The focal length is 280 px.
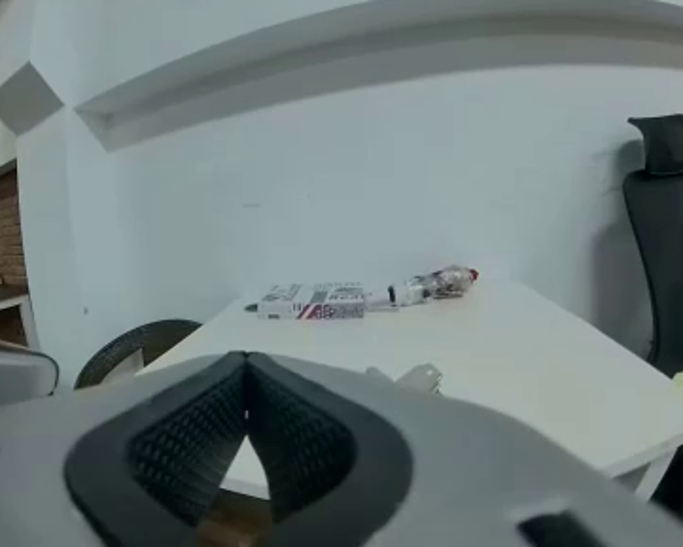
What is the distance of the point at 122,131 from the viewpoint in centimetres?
74.8

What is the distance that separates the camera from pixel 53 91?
497 millimetres

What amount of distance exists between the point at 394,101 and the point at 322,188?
31.4 cm

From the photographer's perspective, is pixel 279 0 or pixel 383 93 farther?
pixel 383 93

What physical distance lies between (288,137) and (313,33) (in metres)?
0.301

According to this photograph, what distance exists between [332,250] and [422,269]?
25.4cm

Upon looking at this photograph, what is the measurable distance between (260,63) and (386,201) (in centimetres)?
56.2

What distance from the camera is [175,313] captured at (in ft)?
2.952

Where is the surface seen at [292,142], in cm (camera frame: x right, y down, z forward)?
(-12.5, -36.9, 75.1)

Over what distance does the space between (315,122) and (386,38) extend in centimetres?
32.6

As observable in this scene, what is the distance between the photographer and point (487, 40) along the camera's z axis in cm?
66.3

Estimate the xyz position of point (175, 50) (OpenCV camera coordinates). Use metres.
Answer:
(-0.423, -0.617, 0.540)

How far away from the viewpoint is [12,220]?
89.2 cm

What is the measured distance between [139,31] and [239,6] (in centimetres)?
35.5

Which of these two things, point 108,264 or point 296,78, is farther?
point 108,264

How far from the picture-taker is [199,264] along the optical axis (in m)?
0.851

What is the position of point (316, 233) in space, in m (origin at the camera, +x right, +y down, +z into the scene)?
(-0.067, -0.111, 0.811)

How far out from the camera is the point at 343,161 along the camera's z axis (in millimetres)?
760

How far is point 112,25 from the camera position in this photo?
19.79 inches

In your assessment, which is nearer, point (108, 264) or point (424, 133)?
point (424, 133)

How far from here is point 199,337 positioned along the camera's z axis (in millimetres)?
588
